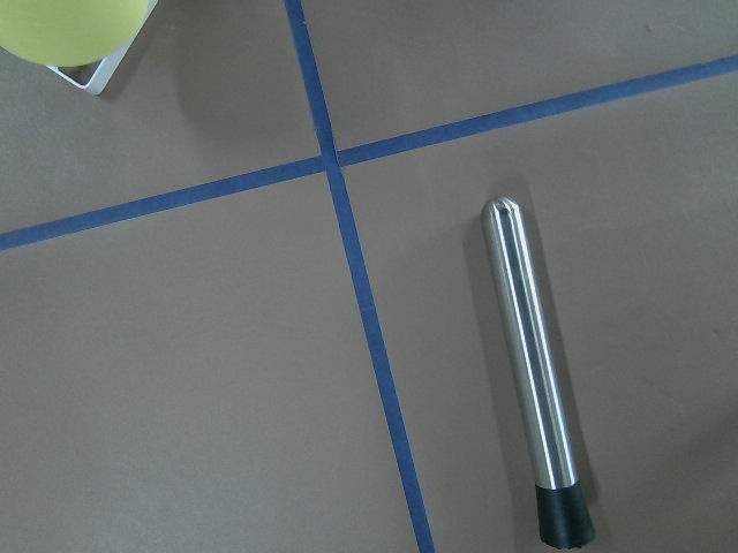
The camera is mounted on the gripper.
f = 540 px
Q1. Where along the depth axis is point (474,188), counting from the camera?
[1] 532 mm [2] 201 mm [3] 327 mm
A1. 3

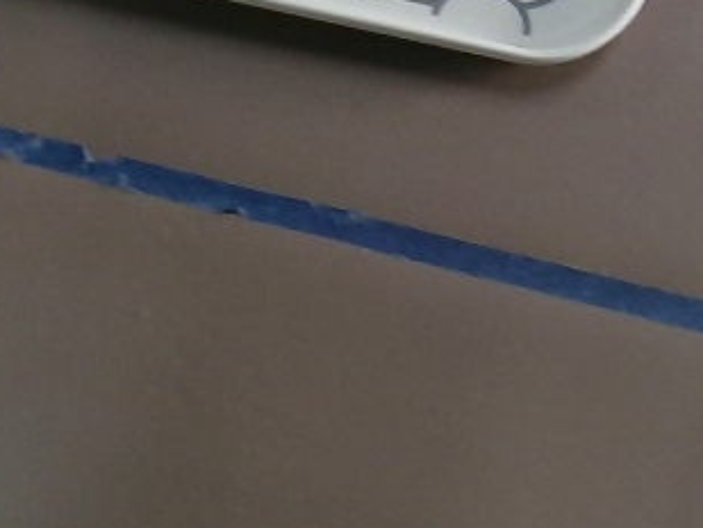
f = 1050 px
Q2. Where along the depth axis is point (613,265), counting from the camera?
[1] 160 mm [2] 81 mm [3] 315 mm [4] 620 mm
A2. 3

